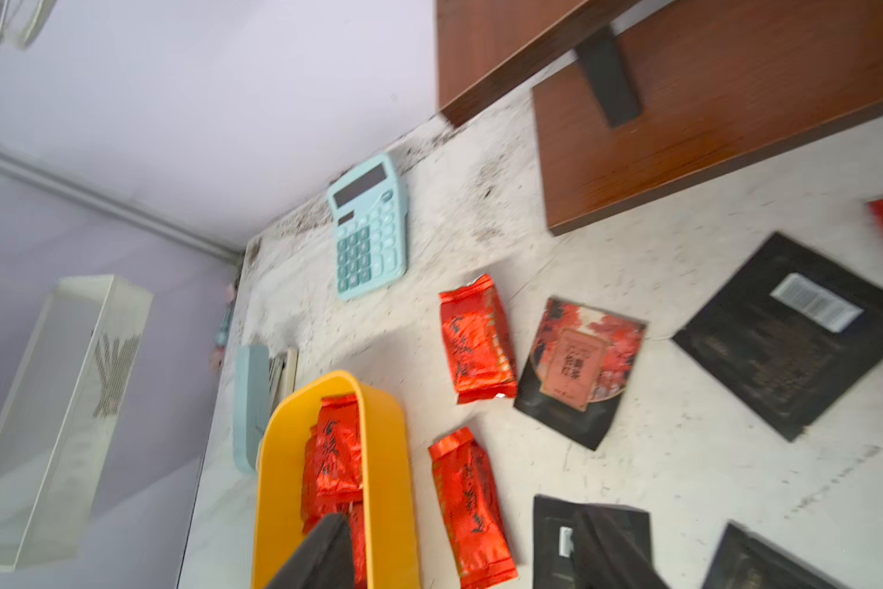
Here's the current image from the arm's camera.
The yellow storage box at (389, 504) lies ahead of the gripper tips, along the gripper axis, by 15.7 cm.
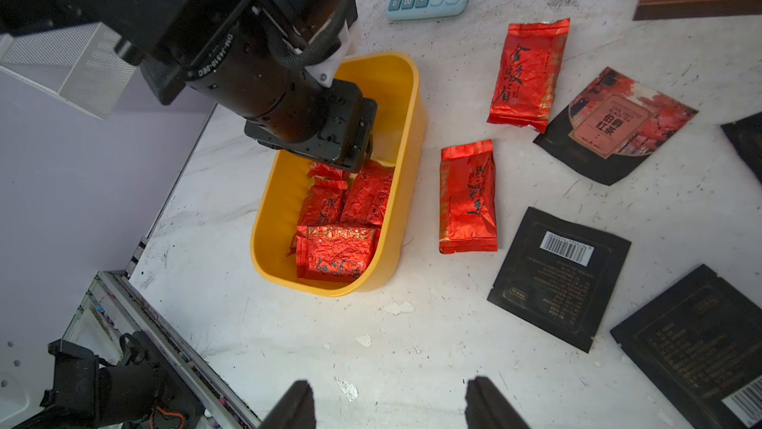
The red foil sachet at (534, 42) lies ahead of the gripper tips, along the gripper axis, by 25.6 cm.
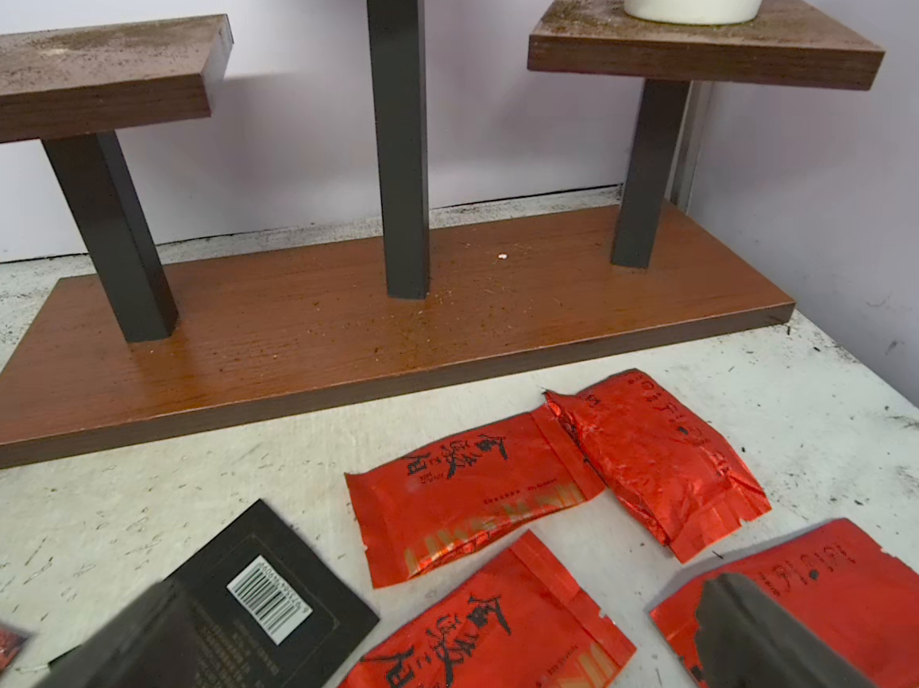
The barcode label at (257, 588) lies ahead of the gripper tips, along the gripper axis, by 8.0 cm.
